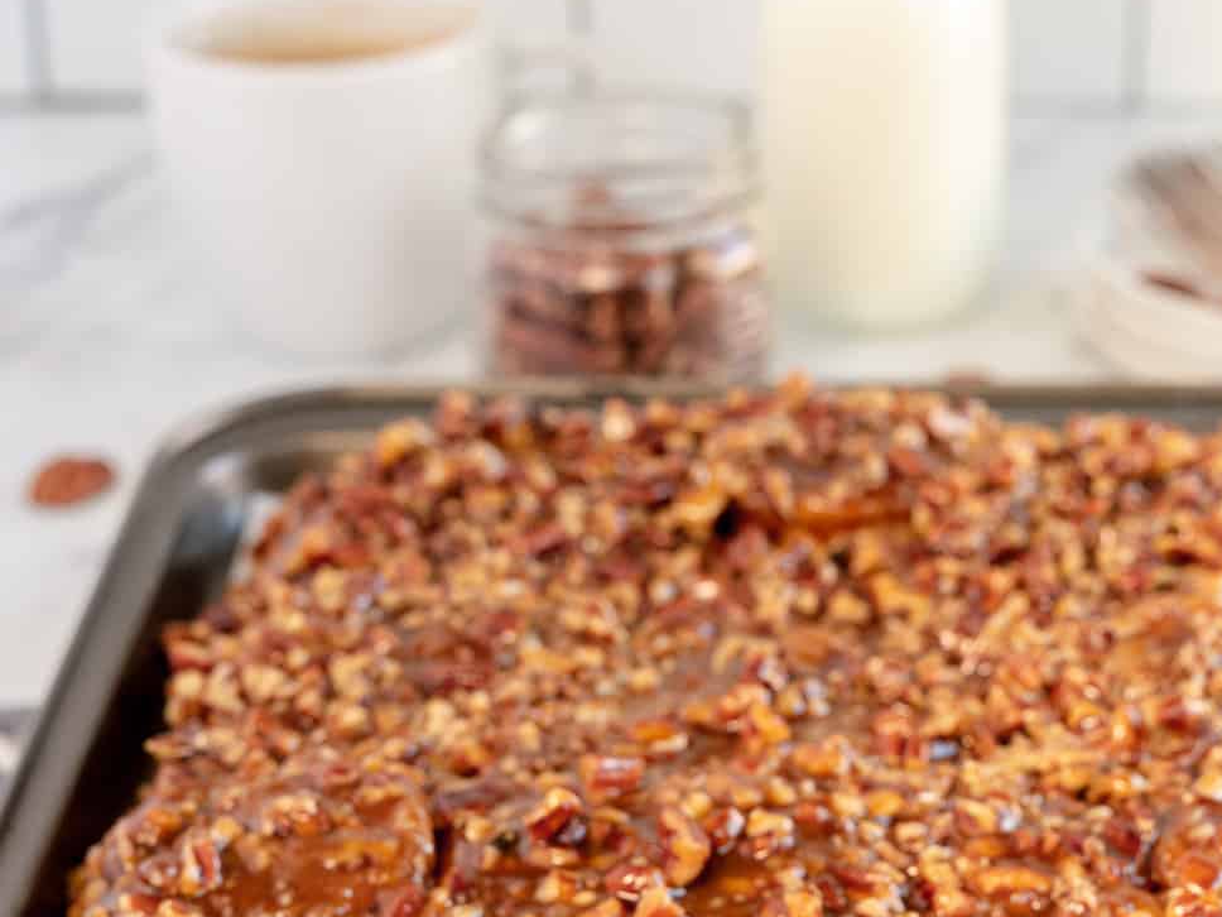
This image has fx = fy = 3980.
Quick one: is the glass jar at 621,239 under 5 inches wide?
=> yes
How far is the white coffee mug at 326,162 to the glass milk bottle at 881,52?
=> about 6.4 inches
